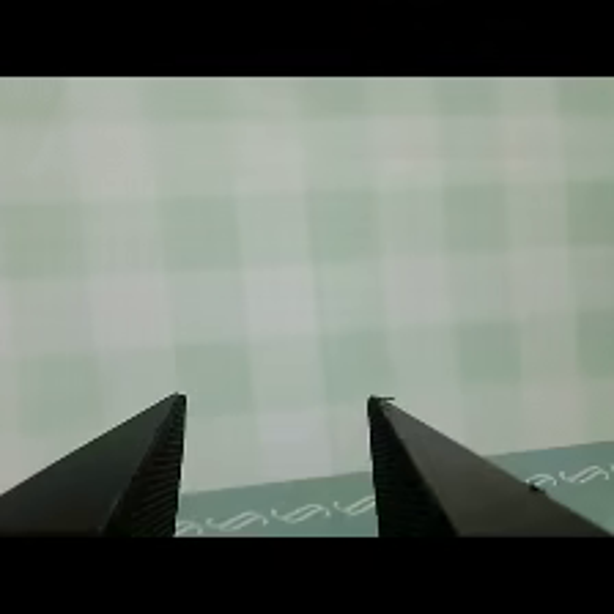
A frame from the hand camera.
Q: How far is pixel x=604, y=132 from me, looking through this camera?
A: 392 millimetres.
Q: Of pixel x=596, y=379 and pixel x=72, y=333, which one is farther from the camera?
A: Pixel x=596, y=379.
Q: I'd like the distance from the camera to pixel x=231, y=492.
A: 350 millimetres.
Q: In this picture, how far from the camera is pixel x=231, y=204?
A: 347 millimetres.
